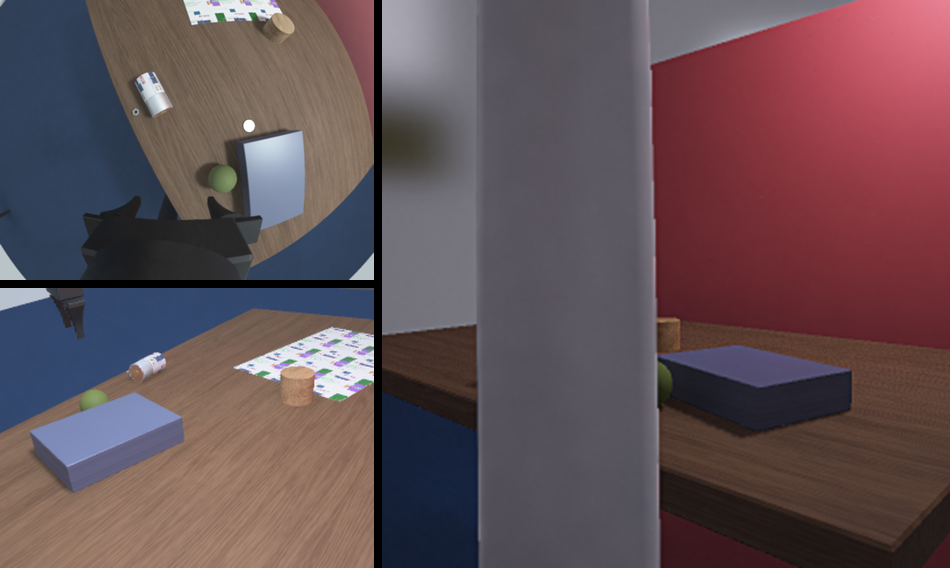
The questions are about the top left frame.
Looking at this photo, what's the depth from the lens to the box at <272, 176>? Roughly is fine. About 22 cm
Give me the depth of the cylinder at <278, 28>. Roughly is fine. About 20 cm
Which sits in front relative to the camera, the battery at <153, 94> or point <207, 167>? The battery at <153, 94>
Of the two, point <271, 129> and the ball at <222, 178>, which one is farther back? Point <271, 129>
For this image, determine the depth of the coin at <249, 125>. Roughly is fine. About 25 cm
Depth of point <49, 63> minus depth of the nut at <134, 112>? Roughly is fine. About 76 cm
